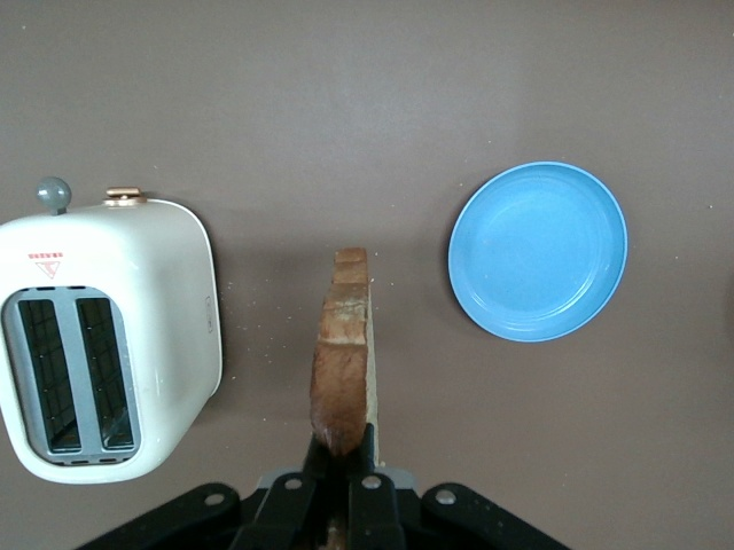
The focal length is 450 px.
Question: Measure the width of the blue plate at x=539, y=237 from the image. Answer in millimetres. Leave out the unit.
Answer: 197

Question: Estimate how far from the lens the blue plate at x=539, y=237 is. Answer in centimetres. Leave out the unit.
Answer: 49.3

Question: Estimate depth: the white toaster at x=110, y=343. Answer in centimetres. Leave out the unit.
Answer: 35.8

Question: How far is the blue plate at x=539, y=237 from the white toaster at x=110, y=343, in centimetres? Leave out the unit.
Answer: 43.3

